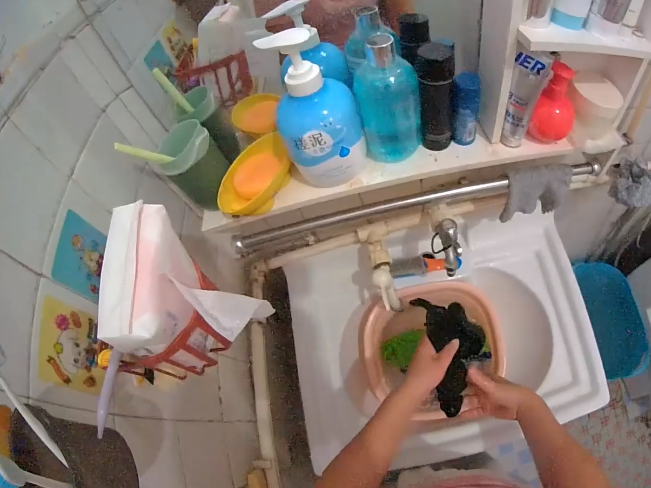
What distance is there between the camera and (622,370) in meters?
0.859

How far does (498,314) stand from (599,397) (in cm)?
28.7

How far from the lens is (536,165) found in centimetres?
39.9

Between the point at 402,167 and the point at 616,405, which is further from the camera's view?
the point at 616,405

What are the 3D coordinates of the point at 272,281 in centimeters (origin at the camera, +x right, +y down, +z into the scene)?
(-10.6, 7.3, 65.7)

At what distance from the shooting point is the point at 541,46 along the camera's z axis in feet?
0.703

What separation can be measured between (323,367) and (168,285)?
1.531 feet

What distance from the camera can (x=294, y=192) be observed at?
1.389 feet

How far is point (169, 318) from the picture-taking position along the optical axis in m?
0.217

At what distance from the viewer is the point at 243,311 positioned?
261mm

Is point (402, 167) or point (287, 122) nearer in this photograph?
point (287, 122)

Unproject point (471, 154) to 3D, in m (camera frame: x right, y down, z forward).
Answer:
(0.176, -0.114, 0.375)

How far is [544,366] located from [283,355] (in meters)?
0.517

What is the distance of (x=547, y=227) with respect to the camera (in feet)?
1.967

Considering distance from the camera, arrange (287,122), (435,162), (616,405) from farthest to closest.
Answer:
(616,405) > (435,162) > (287,122)

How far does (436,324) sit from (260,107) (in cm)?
42.6

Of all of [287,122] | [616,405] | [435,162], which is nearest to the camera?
[287,122]

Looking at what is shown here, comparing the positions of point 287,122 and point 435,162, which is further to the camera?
point 435,162

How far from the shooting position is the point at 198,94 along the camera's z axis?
390 mm

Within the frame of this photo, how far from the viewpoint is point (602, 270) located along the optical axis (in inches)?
34.62

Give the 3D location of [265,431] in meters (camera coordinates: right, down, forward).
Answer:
(-0.115, 0.307, 0.489)

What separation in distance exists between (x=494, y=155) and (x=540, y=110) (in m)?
0.087

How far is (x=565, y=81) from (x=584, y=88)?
1.83 inches
